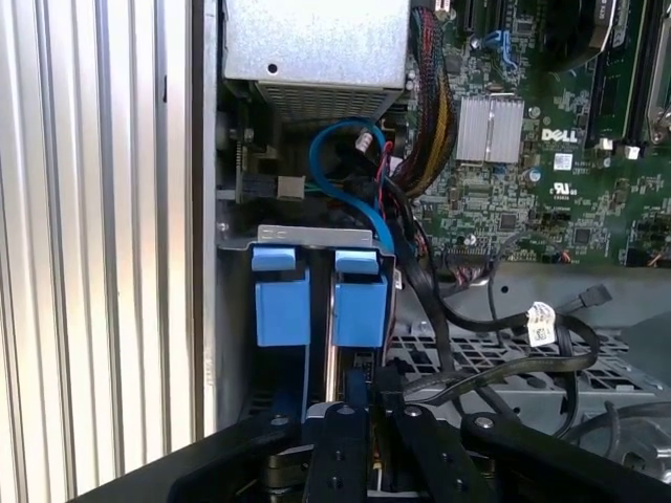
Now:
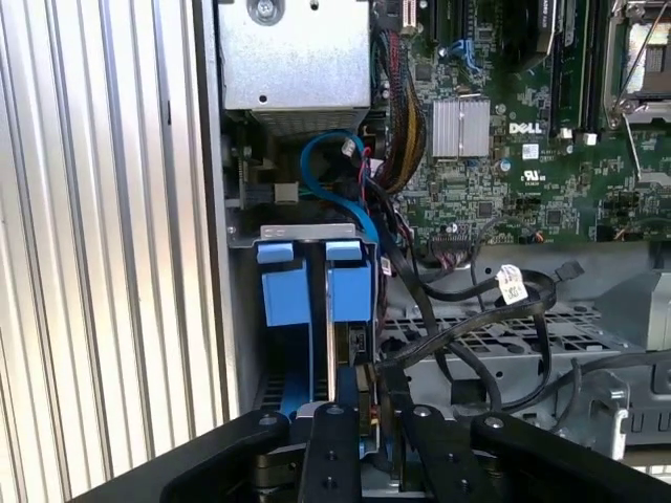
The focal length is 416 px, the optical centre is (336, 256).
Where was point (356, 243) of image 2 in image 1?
[372, 254]
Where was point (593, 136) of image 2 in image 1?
[636, 150]
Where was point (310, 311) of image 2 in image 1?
[310, 331]
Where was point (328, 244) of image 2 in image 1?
[338, 253]
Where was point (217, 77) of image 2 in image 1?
[217, 36]
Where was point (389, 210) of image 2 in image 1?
[407, 215]
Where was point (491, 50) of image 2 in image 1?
[529, 46]
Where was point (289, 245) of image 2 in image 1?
[291, 251]
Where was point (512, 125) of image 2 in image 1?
[545, 131]
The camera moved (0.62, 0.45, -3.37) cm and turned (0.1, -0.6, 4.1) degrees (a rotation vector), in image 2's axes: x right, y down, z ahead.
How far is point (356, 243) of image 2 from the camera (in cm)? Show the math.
In image 1: (372, 254)
Lens distortion: small
Corrected for the turn = (372, 254) rotated by (-0.1, 0.6, -4.1) degrees = (376, 252)
Shift in x = 376 − 356 = 20 px
Pixels from centre = 376 − 336 = 40 px
Depth = (focal length × move right − pixels from centre × move ahead) / shift = (416 × 0.62 − 40 × (-3.37)) / 20 = (257.92 − (-134.8)) / 20 = 392.72 / 20 = 19.6 cm
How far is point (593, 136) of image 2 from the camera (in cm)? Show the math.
In image 1: (636, 150)
Lens distortion: small
Corrected for the turn = (636, 150) rotated by (-0.1, 0.6, -4.1) degrees = (634, 128)
Shift in x = 634 − 593 = 41 px
Pixels from centre = 634 − 336 = 298 px
Depth = (focal length × move right − pixels from centre × move ahead) / shift = (416 × 0.62 − 298 × (-3.37)) / 41 = (257.92 − (-1004.26)) / 41 = 1262.18 / 41 = 30.8 cm
